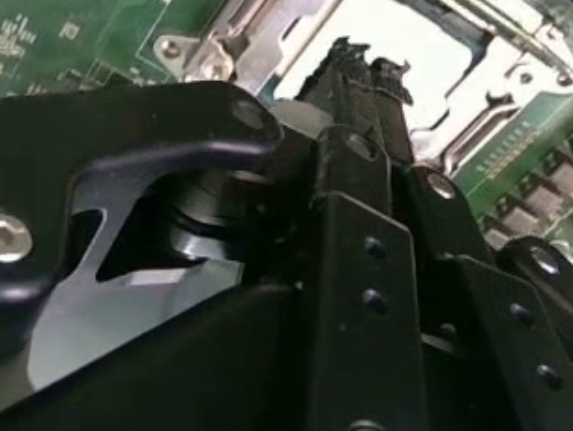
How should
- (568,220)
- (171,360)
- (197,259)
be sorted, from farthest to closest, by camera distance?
(568,220), (197,259), (171,360)

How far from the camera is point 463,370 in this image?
9.0 cm

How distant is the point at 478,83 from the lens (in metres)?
0.196

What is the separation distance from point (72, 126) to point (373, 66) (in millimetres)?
82

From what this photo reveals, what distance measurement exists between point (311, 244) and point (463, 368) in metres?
0.023

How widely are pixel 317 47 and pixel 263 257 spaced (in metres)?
0.095

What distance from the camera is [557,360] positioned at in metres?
0.088

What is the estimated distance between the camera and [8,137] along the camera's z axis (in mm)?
82

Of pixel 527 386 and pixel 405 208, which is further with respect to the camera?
pixel 405 208

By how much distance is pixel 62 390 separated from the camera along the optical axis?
66 mm

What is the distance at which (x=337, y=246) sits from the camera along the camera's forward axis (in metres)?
0.089

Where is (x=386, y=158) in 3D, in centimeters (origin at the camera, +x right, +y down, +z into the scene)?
(1.6, -1.0, 12.2)

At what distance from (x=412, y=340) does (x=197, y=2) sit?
13.6 cm

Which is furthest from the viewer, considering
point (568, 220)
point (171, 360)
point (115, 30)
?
point (568, 220)

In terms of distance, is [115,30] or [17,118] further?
[115,30]

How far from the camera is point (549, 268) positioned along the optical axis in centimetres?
11.6

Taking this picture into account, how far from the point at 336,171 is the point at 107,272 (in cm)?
3.5

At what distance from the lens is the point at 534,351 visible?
0.088 m

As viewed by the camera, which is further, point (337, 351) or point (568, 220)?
point (568, 220)

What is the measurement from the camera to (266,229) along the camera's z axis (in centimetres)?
11.3

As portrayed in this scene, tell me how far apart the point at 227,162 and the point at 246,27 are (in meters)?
0.096

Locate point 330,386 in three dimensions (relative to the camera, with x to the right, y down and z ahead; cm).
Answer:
(0.4, 1.5, 7.0)

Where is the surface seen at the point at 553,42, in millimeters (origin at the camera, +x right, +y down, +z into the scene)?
(71, -46, 192)
